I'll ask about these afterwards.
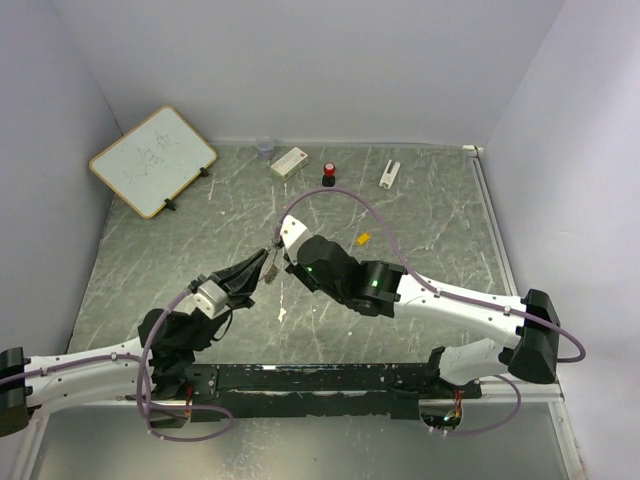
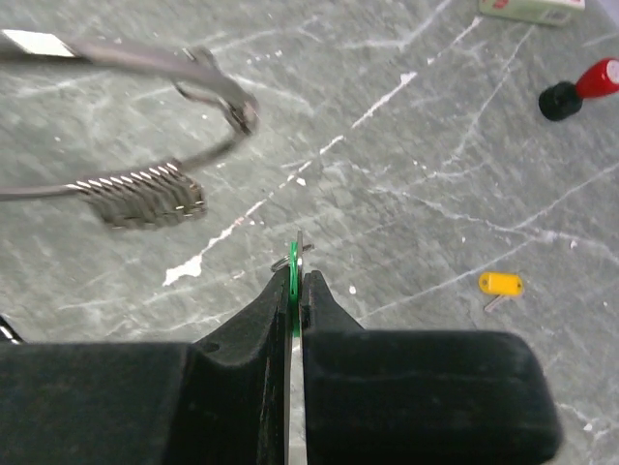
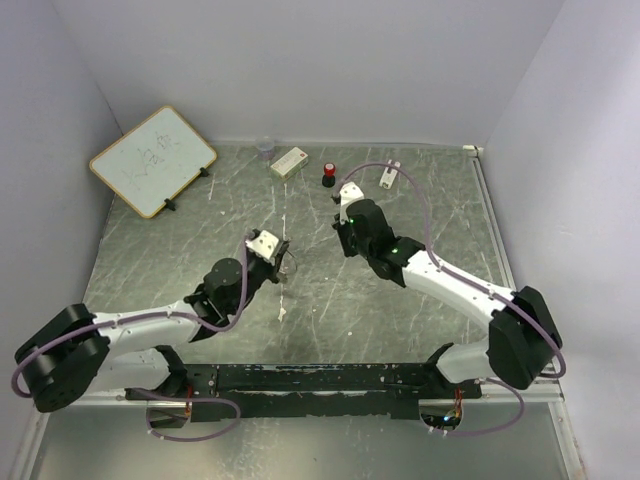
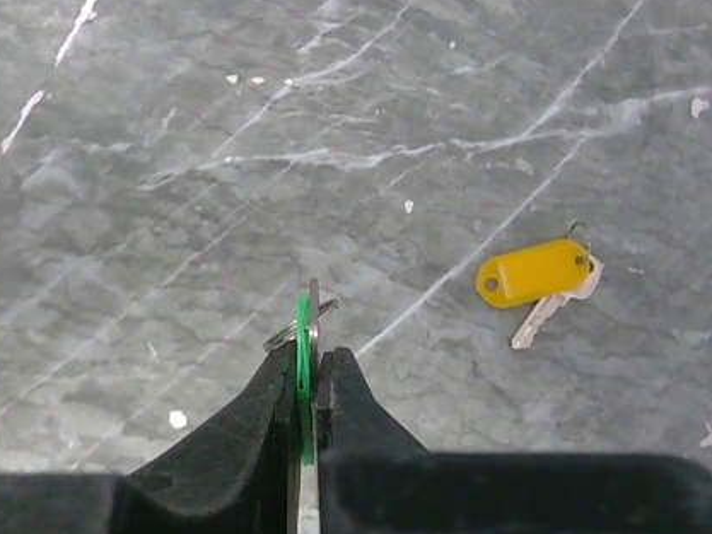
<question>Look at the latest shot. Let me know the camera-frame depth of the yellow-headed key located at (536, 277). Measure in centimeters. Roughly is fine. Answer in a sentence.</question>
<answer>The camera is 28 centimeters from the yellow-headed key located at (536, 277).</answer>
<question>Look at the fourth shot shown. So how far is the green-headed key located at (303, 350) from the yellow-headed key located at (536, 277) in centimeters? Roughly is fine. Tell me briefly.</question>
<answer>Approximately 18 centimeters.</answer>
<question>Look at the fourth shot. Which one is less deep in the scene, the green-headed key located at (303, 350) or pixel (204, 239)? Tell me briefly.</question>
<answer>I'd say the green-headed key located at (303, 350).</answer>
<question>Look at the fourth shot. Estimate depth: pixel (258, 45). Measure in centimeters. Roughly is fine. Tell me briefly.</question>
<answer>Maybe 29 centimeters.</answer>
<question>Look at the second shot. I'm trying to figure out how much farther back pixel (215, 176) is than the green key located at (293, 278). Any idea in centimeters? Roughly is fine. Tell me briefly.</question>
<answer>Estimated 21 centimeters.</answer>
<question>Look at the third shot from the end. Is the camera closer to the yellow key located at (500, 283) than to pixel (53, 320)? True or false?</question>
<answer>False.</answer>
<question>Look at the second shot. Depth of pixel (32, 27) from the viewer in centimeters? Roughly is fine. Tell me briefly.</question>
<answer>Pixel (32, 27) sits about 32 centimeters away.</answer>
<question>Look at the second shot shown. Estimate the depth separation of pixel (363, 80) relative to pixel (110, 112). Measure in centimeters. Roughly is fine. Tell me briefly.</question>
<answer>Around 6 centimeters deeper.</answer>
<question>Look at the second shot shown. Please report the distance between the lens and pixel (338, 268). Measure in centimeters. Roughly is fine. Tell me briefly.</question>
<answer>It's about 36 centimeters away.</answer>
